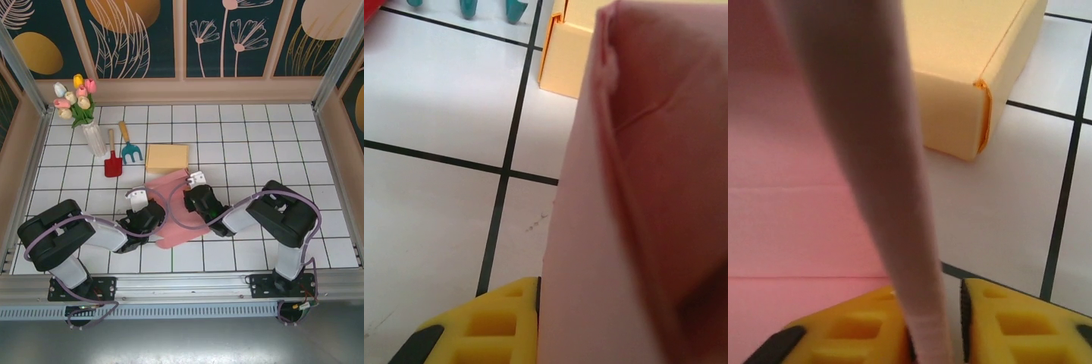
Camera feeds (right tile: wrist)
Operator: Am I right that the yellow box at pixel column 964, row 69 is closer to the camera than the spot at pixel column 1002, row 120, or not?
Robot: Yes.
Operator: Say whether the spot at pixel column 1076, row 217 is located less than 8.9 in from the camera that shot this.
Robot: Yes.
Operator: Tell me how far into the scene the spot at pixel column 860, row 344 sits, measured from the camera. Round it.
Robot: 6 cm.
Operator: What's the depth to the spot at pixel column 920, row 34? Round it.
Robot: 13 cm.
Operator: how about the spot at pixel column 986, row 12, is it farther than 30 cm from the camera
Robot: No.
